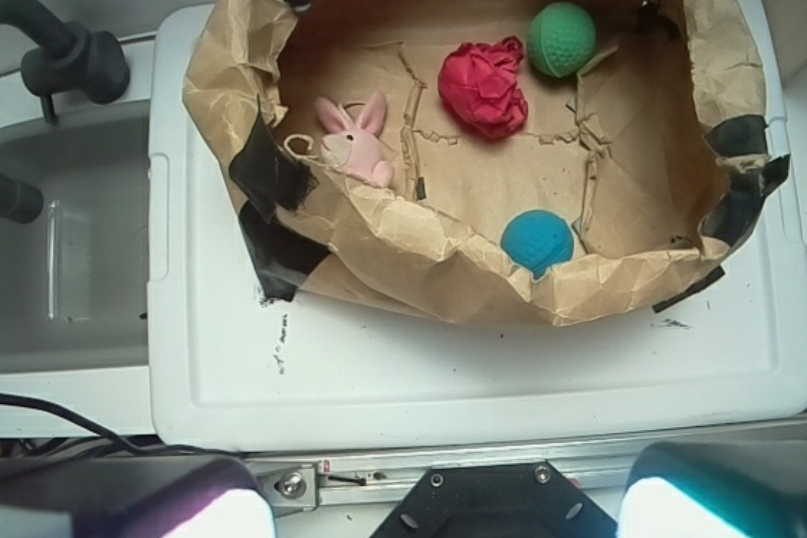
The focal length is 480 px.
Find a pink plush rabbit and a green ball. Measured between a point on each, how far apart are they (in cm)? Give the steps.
Pink plush rabbit: pixel (354, 135), depth: about 27.2 cm
Green ball: pixel (563, 39), depth: about 27.0 cm
Offset in the image plane: about 13.4 cm
Depth offset = 27.2 - 27.0 = 0.2 cm
Straight-line distance = sqrt(offset in the image plane^2 + depth offset^2) = sqrt(13.4^2 + 0.2^2) = 13.4 cm
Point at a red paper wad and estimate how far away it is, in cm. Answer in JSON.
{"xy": [484, 87], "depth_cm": 26.1}
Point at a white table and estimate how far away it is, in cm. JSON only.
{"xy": [469, 379], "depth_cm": 29.3}
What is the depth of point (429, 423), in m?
0.291
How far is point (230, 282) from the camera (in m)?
0.298
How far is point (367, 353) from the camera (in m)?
0.294
